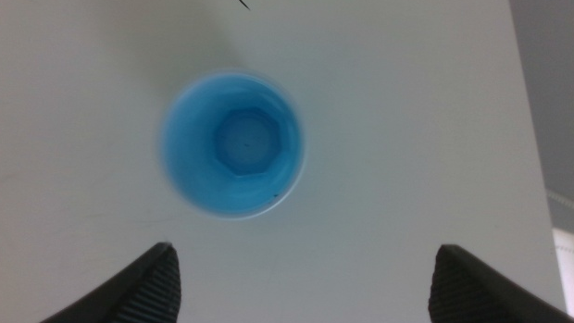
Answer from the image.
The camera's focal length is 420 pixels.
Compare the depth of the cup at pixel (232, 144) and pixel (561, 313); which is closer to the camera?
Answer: pixel (561, 313)
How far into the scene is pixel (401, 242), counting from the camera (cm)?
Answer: 28.0cm
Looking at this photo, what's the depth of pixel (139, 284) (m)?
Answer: 0.090m
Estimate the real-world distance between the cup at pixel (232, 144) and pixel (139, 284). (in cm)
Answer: 18.9cm
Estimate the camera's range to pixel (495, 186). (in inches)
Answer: 11.0in
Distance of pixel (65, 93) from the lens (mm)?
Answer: 275mm
